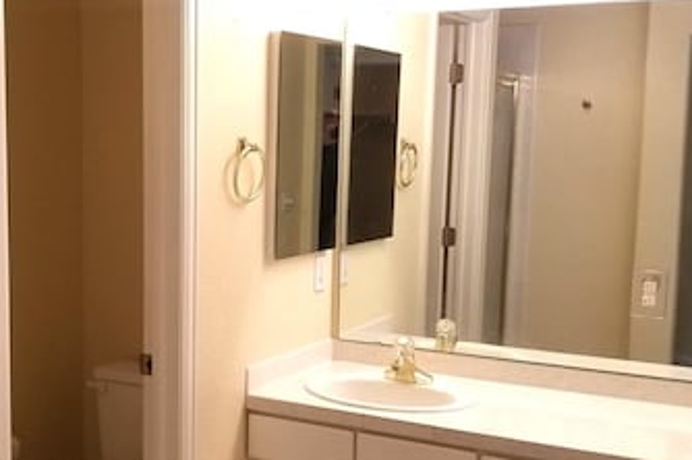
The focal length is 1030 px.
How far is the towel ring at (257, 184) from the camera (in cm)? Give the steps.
Edge pixels: (247, 137), (244, 204)
Actual size ≈ 18.5 cm
Size in the image = √((247 - 244)² + (204 - 137)²) = 67 px
Depth = focal length × actual size / size in the image = 1030 × 18.5 / 67 = 284.4 cm
